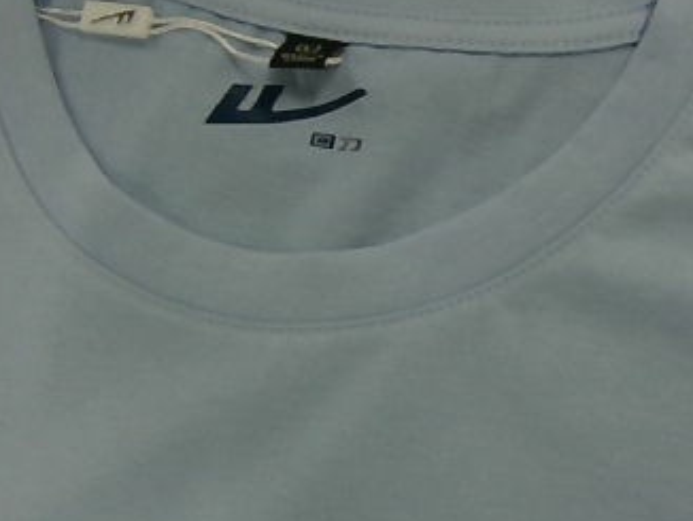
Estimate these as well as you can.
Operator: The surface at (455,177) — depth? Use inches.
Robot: 9.2 inches, roughly.
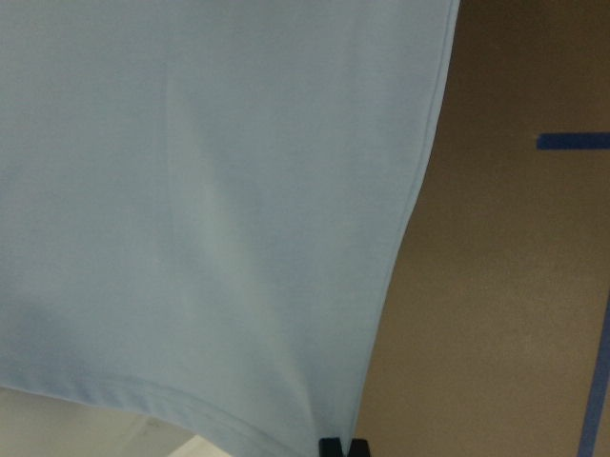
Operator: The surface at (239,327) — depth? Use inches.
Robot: 8.3 inches, roughly.
